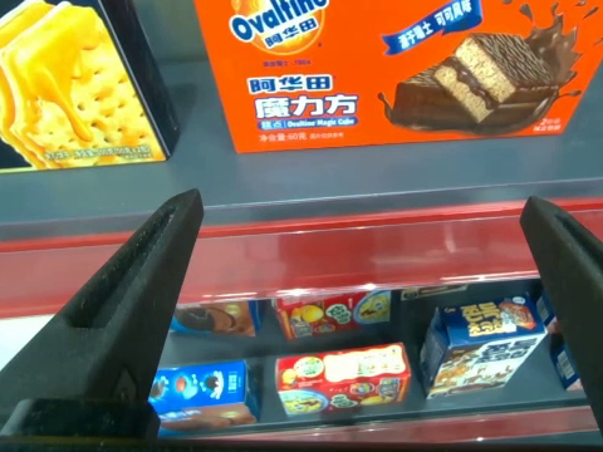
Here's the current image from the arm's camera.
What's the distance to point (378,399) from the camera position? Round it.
49 cm, roughly.

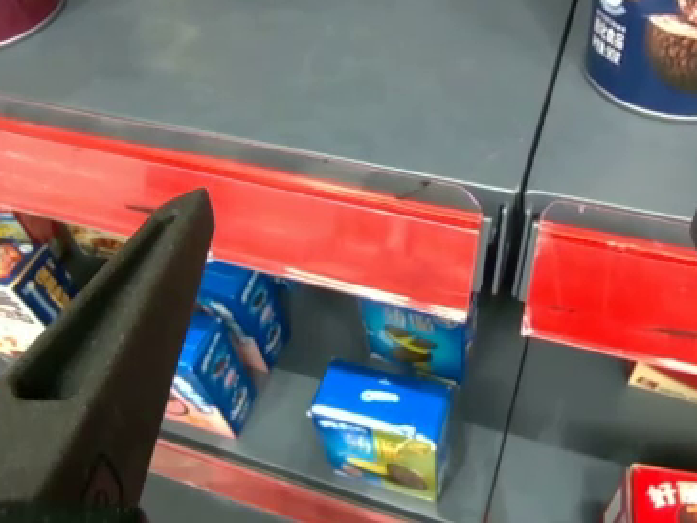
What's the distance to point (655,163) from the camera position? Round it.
21 cm, roughly.

